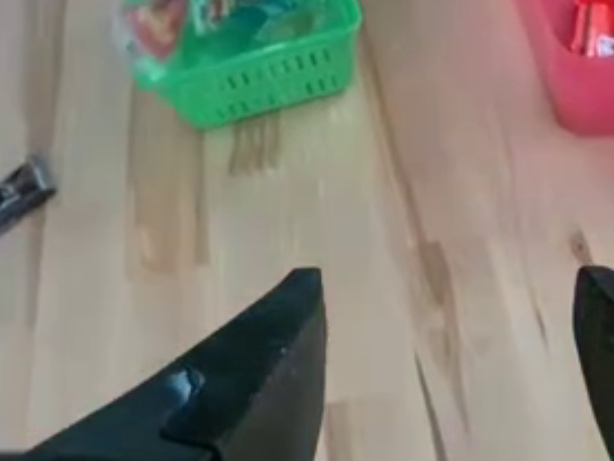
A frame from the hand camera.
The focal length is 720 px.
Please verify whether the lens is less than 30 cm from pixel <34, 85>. Nope
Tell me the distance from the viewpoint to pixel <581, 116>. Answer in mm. I'd say 328 mm.
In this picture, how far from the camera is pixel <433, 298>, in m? Estimated at 0.322 m.
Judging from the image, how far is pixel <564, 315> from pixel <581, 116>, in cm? It comes to 9.7 cm.
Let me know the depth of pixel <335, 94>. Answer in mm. 393 mm or so.
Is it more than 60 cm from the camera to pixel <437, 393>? Nope
